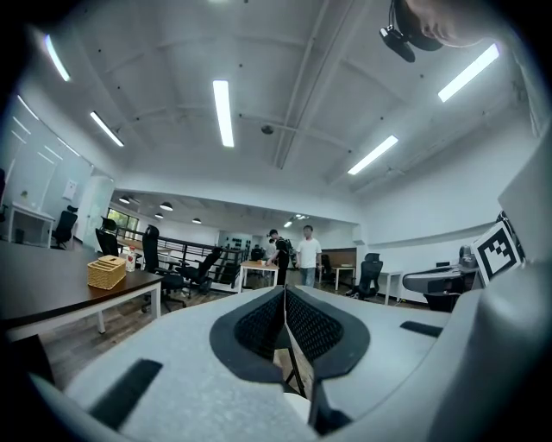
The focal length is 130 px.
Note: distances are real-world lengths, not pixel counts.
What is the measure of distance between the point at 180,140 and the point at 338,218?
16.561 feet

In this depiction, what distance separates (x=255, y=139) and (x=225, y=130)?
119.7cm

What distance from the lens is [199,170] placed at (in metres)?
3.057

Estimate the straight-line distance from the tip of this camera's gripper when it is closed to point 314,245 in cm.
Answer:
265.5

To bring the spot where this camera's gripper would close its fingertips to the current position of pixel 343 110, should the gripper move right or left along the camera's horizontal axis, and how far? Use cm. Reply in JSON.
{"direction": "right", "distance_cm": 113.3}

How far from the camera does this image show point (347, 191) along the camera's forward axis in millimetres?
3794

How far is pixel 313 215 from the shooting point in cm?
338.2

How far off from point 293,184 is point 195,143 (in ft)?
10.012

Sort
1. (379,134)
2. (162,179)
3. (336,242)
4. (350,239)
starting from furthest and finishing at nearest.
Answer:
(336,242), (350,239), (162,179), (379,134)

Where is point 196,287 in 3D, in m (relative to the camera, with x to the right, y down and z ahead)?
(-1.770, 1.386, 2.333)

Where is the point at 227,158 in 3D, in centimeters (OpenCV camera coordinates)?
(-144.5, -174.2, 326.0)

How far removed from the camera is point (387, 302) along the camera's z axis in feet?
6.899

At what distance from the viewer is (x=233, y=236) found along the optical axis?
5037mm

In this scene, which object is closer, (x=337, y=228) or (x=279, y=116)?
(x=279, y=116)

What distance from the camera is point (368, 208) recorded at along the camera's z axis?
11.380ft

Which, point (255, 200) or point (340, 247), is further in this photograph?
point (340, 247)

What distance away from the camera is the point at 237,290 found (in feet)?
8.542

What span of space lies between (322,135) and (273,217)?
3.639 meters

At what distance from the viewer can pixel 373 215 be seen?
329.0 cm

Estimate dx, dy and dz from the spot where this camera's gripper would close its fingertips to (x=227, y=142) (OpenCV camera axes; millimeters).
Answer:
(-942, -1456, 1925)

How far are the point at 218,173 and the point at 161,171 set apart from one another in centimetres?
177.2

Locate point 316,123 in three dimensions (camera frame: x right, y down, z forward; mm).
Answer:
(736, -1945, 2199)

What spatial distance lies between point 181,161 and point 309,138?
3.444 m

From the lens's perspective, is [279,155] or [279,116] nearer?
[279,116]

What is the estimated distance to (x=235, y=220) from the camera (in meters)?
5.143

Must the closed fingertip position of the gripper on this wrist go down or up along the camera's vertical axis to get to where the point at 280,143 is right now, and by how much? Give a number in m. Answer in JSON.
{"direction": "up", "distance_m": 1.783}

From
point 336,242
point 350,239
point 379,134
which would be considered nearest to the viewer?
point 379,134
